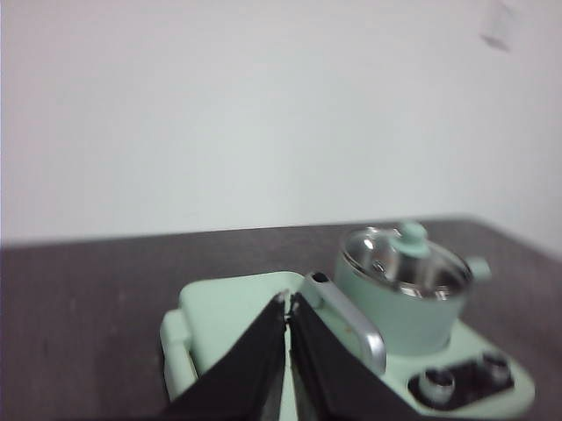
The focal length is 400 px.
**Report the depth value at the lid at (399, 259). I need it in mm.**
It's roughly 476 mm from the lens.

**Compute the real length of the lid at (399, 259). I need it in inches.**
I'd put the lid at (399, 259) at 6.0 in.

